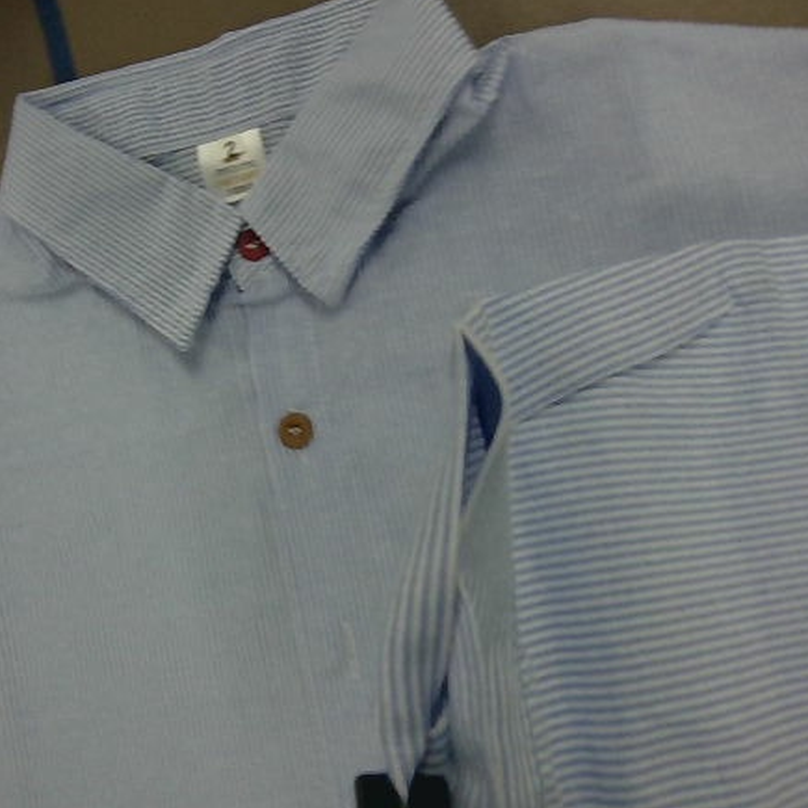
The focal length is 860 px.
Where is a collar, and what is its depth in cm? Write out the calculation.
Pixel: (368, 65)
Opposite edges: (46, 246), (449, 103)
Span in the image = sqrt((449 - 46)^2 + (246 - 103)^2) = 428 px
Actual span ≈ 16.3 cm
Distance = focal length * actual span / span in the image = 860 * 16.3 / 428 = 32.8 cm
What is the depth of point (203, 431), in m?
0.325
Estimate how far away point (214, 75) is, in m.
0.324
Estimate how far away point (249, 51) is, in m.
0.320
